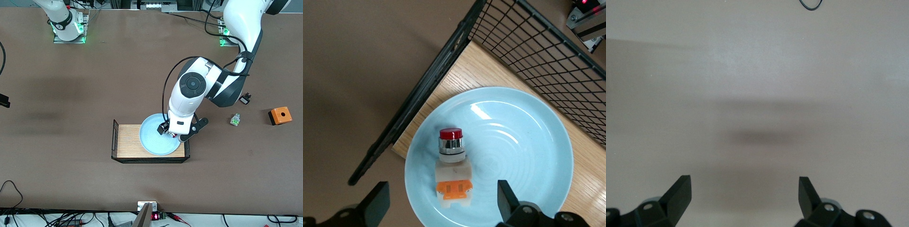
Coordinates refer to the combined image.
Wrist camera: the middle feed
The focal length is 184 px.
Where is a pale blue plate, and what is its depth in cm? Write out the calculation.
Pixel: (525, 156)
Endpoints: (406, 156), (572, 156)
Span in the image = 572 - 406 = 166 px
Real span ≈ 18.0 cm
Depth = focal length × real span / span in the image = 184 × 18.0 / 166 = 20.0 cm
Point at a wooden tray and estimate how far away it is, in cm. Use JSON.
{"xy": [461, 71], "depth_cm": 20.3}
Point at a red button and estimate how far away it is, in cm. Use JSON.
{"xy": [452, 165], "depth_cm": 17.9}
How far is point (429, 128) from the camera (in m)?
0.19
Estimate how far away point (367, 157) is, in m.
0.11
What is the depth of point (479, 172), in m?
0.21
